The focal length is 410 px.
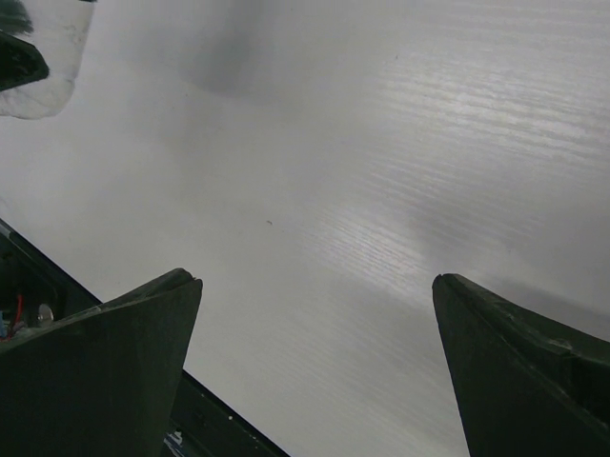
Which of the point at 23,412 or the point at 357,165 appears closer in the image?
the point at 23,412

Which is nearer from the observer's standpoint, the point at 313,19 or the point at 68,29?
the point at 68,29

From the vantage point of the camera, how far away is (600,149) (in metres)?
0.167

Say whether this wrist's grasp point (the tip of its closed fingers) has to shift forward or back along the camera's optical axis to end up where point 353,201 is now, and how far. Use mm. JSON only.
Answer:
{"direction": "forward", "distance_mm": 86}

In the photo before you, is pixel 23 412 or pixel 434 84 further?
pixel 434 84

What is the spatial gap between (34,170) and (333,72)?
1.229 ft

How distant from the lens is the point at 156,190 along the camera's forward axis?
335 mm

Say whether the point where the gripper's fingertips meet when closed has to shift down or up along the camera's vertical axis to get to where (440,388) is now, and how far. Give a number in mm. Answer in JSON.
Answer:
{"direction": "down", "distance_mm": 67}

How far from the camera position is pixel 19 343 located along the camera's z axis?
80mm

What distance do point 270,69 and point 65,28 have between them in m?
0.114

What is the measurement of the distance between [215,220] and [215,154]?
1.85 inches

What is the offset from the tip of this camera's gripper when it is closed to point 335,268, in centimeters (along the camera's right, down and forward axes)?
(1.5, 0.6, 9.6)

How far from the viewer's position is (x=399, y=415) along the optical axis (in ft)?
0.750

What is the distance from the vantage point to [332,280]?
24.7 centimetres

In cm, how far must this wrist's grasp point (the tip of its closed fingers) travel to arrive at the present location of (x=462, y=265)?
9.2

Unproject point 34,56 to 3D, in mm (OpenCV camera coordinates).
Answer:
(-118, -75, 182)

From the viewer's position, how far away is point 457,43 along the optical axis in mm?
196

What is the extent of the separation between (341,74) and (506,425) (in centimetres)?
19.7

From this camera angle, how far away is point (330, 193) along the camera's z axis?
244 millimetres

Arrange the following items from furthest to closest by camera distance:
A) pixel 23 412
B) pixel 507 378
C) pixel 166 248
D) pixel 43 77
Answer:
pixel 166 248 → pixel 43 77 → pixel 507 378 → pixel 23 412

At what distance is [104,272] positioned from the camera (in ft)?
1.272

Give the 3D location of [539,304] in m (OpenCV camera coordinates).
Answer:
(0.108, 0.035, 0.184)

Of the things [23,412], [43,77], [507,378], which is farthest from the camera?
[43,77]

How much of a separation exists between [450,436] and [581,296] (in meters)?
0.099

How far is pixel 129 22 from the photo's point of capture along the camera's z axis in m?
0.340

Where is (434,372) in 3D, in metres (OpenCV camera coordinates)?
(0.069, 0.077, 0.216)

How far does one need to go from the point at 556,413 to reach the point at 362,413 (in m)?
0.189
